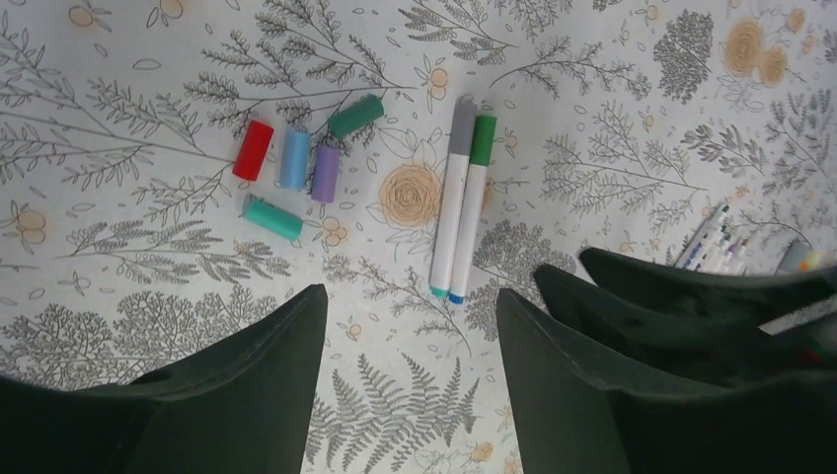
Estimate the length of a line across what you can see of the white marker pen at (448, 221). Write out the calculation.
Actual size ≈ 12.3 cm
Endpoints: (437, 297), (466, 102)
Size in the image = √((466 − 437)² + (297 − 102)²) = 197 px
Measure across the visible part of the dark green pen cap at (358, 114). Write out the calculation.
Actual size ≈ 3.1 cm
Endpoints: (331, 131), (380, 102)
Size in the image = √((380 − 331)² + (131 − 102)²) = 57 px
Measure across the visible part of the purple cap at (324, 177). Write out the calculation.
Actual size ≈ 3.0 cm
Endpoints: (321, 201), (329, 147)
Size in the image = √((329 − 321)² + (201 − 147)²) = 55 px
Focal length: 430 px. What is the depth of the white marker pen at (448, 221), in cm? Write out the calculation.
Distance = focal length × actual size / size in the image = 430 × 12.3 / 197 = 26.8 cm
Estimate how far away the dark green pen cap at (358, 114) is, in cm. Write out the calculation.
Distance = focal length × actual size / size in the image = 430 × 3.1 / 57 = 23.4 cm
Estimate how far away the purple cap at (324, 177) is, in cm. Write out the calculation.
Distance = focal length × actual size / size in the image = 430 × 3.0 / 55 = 23.5 cm
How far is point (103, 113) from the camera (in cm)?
19.9
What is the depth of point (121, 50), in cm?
19.5
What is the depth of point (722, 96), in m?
0.33
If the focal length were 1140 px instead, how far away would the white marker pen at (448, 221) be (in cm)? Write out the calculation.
Distance = focal length × actual size / size in the image = 1140 × 12.3 / 197 = 71.2 cm
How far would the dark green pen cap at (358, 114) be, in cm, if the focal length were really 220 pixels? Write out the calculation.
Distance = focal length × actual size / size in the image = 220 × 3.1 / 57 = 12.0 cm
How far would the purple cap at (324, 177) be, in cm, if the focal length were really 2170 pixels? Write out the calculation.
Distance = focal length × actual size / size in the image = 2170 × 3.0 / 55 = 118.4 cm
